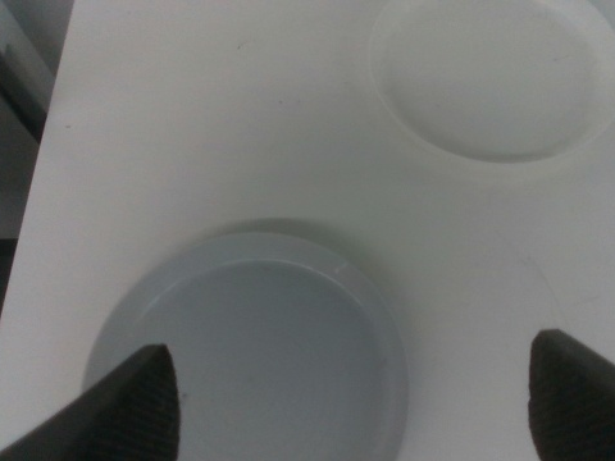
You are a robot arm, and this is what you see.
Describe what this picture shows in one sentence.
A grey round dish and a white round dish sit on a pale surface, with the dark, blurry tips of a gripper at the lower edges.
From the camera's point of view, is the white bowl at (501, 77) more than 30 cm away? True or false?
true
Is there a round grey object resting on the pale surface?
Yes, a round grey object is resting on the pale surface.
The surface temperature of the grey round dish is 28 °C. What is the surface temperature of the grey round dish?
The surface temperature of the grey round dish is 28 °C.
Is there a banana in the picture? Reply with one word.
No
